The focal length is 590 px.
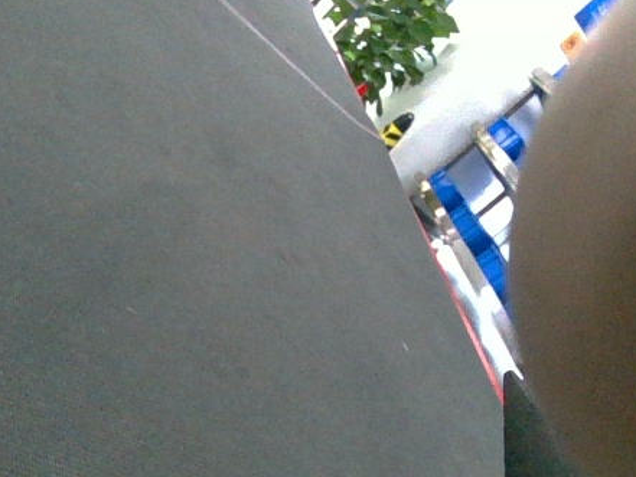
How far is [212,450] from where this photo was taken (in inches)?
12.25

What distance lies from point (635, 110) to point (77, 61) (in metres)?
0.504

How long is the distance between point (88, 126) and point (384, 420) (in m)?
0.333

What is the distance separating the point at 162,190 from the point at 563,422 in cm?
42.2

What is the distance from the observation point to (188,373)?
33.6 cm

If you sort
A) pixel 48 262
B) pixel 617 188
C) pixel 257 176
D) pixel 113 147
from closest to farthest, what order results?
pixel 617 188 < pixel 48 262 < pixel 113 147 < pixel 257 176

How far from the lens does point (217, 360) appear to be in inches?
14.28

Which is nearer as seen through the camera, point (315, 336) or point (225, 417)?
point (225, 417)

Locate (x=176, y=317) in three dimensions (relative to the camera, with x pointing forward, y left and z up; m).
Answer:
(0.362, 0.089, -0.050)

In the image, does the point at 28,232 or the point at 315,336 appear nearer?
the point at 28,232

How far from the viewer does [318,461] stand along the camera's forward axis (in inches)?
14.83

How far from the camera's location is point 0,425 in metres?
0.236

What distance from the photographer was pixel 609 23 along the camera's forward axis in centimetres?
7.8

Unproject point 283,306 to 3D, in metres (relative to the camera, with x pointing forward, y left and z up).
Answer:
(0.480, 0.029, -0.057)

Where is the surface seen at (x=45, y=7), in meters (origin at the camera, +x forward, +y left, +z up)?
(0.509, 0.232, 0.197)

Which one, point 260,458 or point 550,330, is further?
point 260,458

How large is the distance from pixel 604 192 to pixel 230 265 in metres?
0.406

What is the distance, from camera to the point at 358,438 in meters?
0.433

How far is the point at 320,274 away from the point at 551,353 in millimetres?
523

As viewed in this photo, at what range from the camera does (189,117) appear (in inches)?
23.69

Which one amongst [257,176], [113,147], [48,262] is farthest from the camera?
[257,176]

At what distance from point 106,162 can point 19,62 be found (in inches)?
3.60

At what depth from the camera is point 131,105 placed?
20.49 inches
